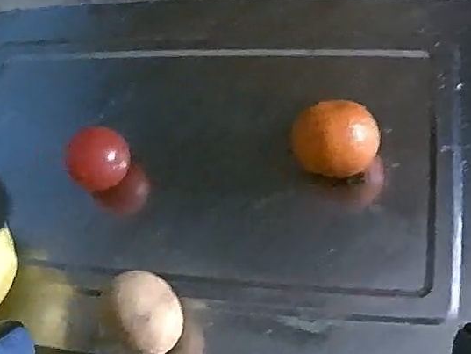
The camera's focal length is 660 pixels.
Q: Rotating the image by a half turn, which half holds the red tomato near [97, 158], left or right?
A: right
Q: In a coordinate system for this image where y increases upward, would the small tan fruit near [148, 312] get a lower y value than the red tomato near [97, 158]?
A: yes
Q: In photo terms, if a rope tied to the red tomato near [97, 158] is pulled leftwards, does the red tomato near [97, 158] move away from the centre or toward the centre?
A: away from the centre
